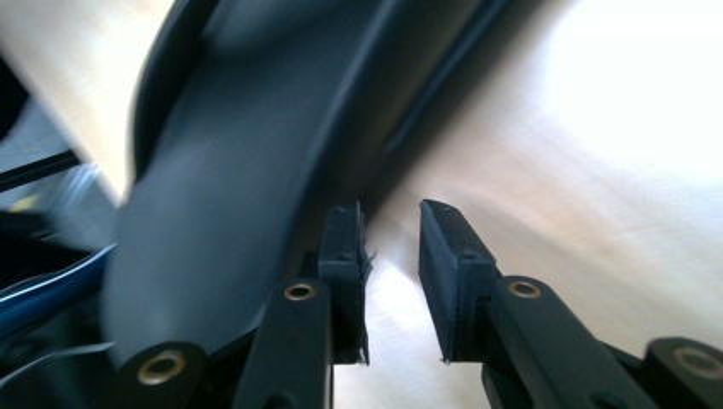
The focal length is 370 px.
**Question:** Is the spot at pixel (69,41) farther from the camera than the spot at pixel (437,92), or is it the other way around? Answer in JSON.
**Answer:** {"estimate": "spot at pixel (69,41)"}

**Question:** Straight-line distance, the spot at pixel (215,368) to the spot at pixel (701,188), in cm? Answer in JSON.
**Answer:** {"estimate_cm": 13.1}

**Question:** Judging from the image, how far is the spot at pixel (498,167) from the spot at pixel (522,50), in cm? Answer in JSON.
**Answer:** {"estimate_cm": 4.2}

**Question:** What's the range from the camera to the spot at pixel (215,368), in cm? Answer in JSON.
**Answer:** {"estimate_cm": 6.1}

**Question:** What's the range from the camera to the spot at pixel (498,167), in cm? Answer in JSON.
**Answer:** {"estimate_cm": 12.4}

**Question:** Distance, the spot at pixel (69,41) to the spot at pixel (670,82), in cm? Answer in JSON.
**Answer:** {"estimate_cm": 30.2}

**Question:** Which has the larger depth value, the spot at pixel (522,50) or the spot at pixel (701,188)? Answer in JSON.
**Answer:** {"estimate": "spot at pixel (522,50)"}

